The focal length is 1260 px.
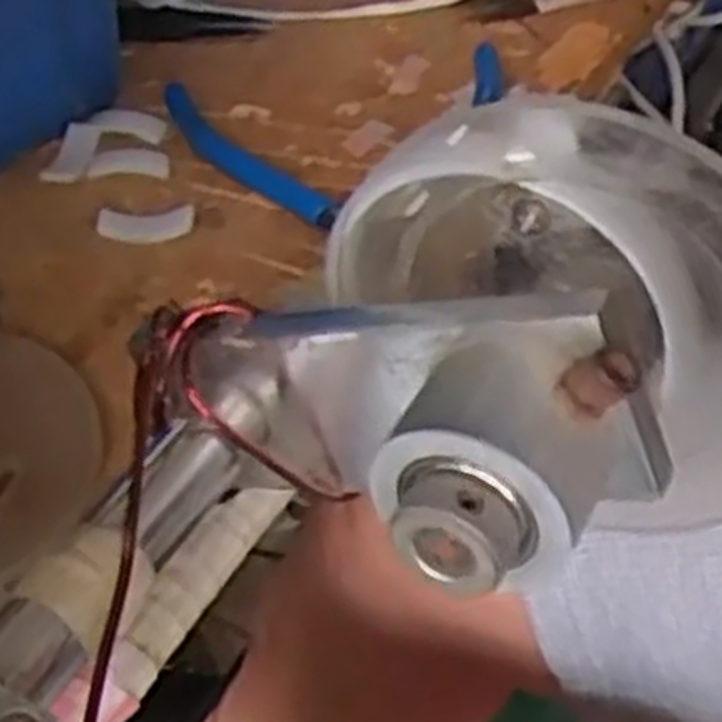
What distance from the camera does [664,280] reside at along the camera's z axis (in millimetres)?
257

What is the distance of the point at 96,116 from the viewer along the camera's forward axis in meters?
0.47

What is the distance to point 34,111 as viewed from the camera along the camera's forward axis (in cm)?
45.8

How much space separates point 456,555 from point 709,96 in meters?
1.54

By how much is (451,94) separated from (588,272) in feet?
0.83

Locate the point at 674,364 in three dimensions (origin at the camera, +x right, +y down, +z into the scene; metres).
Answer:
(0.065, 0.001, 0.268)

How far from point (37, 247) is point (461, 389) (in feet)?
0.76

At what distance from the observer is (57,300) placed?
398 millimetres

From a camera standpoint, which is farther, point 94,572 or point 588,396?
point 94,572

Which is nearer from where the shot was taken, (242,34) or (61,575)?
(61,575)

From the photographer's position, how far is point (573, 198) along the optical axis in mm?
251

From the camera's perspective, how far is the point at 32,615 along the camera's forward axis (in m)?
0.24

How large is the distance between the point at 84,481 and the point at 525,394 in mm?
154

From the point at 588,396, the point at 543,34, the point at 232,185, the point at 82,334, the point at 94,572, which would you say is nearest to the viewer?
the point at 588,396

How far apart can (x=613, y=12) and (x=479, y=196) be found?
319mm

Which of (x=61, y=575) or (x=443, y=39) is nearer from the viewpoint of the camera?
(x=61, y=575)

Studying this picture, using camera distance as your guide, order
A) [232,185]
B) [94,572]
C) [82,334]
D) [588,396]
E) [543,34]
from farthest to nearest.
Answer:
1. [543,34]
2. [232,185]
3. [82,334]
4. [94,572]
5. [588,396]

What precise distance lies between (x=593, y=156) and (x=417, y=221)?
1.63 inches

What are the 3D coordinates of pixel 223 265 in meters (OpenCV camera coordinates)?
(-0.046, -0.032, 0.414)

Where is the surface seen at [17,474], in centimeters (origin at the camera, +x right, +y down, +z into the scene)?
(-9.3, 3.1, 33.7)

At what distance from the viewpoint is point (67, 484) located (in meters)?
0.34

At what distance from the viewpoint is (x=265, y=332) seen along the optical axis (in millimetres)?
284

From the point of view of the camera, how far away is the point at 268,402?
291mm
